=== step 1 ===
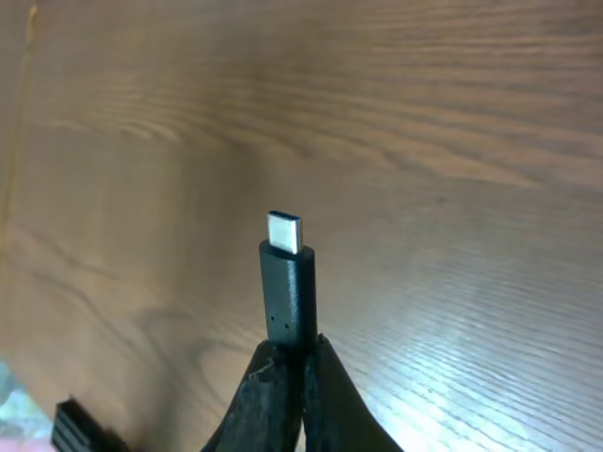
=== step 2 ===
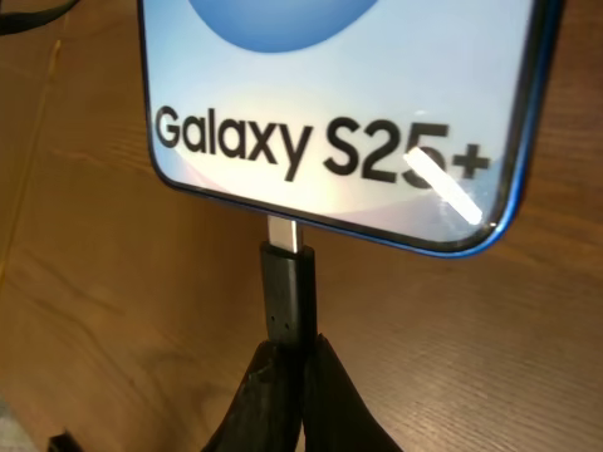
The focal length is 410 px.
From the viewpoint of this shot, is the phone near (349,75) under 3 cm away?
No.
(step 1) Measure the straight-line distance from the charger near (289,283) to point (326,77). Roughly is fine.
Around 29 cm.
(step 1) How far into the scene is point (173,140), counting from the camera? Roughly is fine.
Close to 46 cm.
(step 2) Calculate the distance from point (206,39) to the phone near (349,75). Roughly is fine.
About 3 cm.
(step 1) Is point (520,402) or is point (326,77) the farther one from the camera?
My answer is point (326,77).
